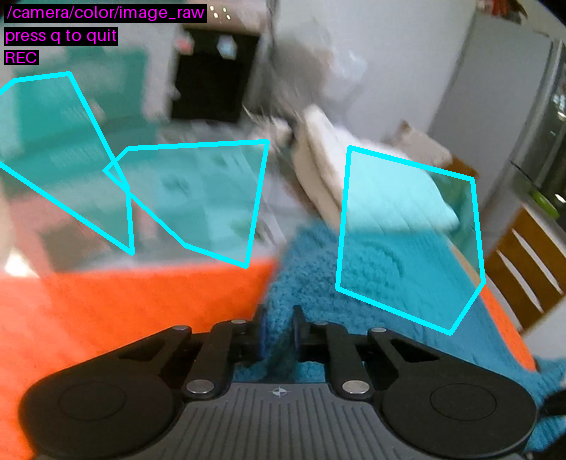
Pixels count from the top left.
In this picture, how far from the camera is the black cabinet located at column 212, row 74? From where the picture was taken, the black cabinet located at column 212, row 74 is about 22.0 inches away.
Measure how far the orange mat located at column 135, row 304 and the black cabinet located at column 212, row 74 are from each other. The distance from the orange mat located at column 135, row 304 to the black cabinet located at column 212, row 74 is 23.5 inches.
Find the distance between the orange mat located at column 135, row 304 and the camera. Seen from the camera, the orange mat located at column 135, row 304 lies at a depth of 9.1 inches.
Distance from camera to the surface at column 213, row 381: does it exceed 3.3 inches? nope
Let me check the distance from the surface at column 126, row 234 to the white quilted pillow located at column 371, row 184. The white quilted pillow located at column 371, row 184 lies at a distance from the surface at column 126, row 234 of about 13.6 inches.
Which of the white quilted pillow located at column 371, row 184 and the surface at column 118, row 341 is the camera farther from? Of the white quilted pillow located at column 371, row 184 and the surface at column 118, row 341, the more remote from the camera is the white quilted pillow located at column 371, row 184.
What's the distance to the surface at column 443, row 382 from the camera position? From the lens, the surface at column 443, row 382 is about 2.2 inches away.
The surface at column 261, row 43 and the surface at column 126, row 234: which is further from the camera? In this photo, of the surface at column 261, row 43 and the surface at column 126, row 234, the more distant one is the surface at column 261, row 43.
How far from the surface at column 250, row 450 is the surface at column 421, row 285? A string stretched from the surface at column 421, row 285 to the surface at column 250, row 450 would measure 13.4 inches.
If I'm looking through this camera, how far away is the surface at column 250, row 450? Measured from the camera, the surface at column 250, row 450 is 1.6 inches away.
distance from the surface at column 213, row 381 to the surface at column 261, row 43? The segment joining the surface at column 213, row 381 and the surface at column 261, row 43 has a length of 27.6 inches.
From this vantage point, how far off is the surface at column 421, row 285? The surface at column 421, row 285 appears at a camera distance of 12.5 inches.
